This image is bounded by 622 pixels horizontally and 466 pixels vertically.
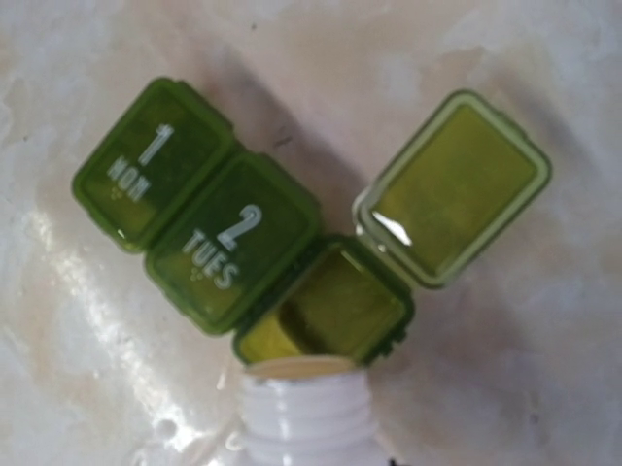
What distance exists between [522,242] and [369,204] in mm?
50

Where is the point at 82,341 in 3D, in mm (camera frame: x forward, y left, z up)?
(146, 71, -34)

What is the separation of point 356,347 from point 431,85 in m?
0.08

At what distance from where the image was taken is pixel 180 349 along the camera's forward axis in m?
0.14

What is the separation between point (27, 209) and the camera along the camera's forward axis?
5.86 inches

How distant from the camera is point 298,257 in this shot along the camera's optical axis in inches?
4.56

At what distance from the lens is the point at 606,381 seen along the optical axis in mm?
129

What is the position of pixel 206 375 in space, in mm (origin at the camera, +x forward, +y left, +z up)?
(142, 29, -42)

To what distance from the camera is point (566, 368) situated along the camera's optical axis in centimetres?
13.1

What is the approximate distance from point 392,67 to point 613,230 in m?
0.08

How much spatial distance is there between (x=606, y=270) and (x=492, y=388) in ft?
0.16

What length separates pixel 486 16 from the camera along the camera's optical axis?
13.4cm

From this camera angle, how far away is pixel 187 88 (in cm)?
12.0

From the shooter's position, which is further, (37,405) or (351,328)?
(37,405)

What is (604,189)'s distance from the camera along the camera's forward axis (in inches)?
5.12

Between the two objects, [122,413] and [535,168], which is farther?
[122,413]

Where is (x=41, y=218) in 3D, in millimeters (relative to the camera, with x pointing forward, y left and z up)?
(148, 85, 5)

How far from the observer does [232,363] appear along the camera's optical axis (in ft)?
0.46

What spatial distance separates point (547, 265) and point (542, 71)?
0.185ft
